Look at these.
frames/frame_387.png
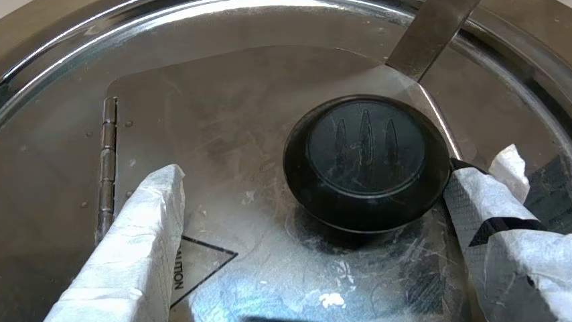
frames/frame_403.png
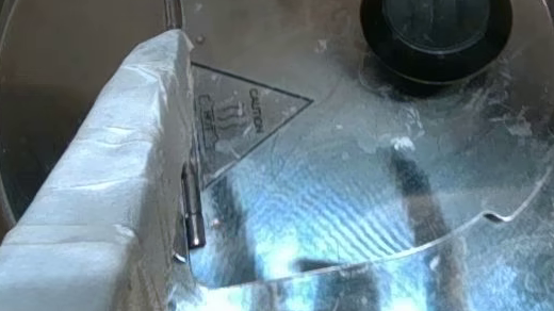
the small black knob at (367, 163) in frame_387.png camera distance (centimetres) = 11
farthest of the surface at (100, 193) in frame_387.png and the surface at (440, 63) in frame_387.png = surface at (440, 63) in frame_387.png
